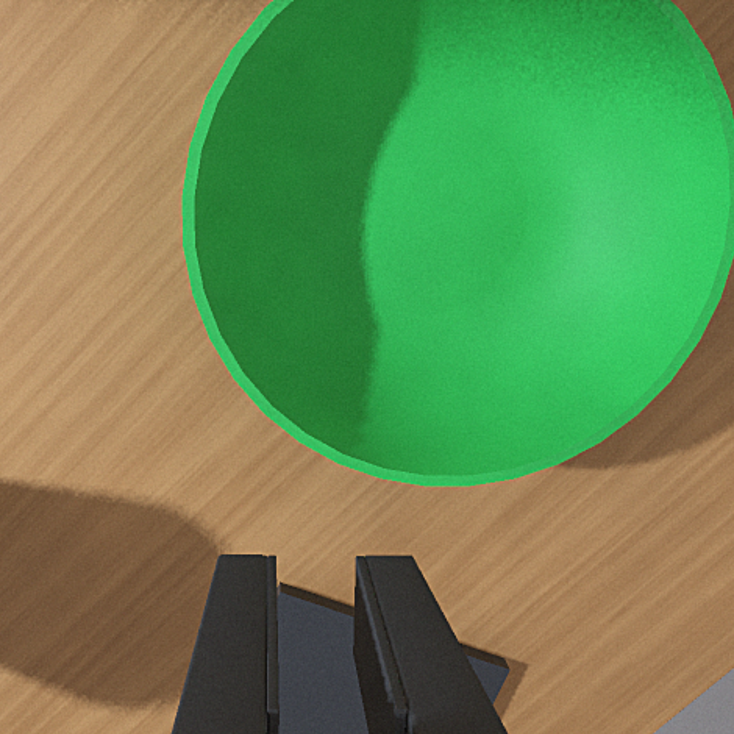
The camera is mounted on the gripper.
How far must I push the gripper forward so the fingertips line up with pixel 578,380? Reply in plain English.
113mm along the approach axis.
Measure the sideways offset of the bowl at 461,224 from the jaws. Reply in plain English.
My estimate is 50mm to the right.
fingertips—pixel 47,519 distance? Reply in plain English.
About 168mm straight-line.
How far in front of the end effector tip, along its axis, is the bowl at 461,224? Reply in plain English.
Still 132mm.
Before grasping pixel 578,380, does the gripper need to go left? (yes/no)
no
